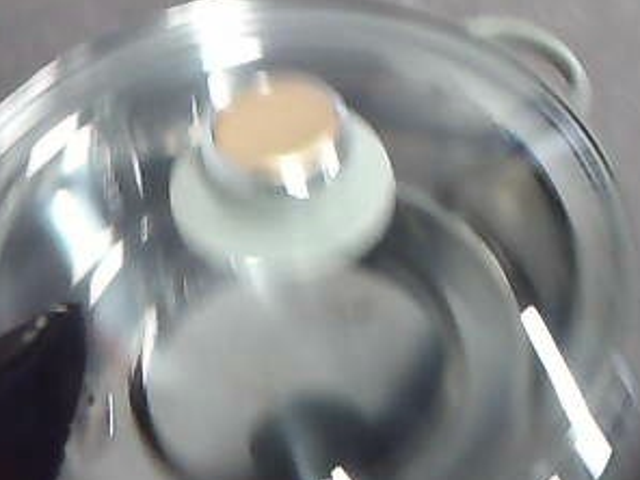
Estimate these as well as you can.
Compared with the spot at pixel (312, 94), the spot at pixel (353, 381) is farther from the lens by 13.3 centimeters.
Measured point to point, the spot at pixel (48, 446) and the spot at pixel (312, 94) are 18.5 centimeters apart.
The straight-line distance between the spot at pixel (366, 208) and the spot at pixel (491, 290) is 13.4 centimeters.
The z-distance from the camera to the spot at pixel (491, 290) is 41.7 centimeters.
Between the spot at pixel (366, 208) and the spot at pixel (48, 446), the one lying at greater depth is the spot at pixel (366, 208).
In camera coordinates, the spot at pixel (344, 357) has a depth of 43.4 centimeters.
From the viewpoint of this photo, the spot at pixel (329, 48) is 39.5 centimeters away.
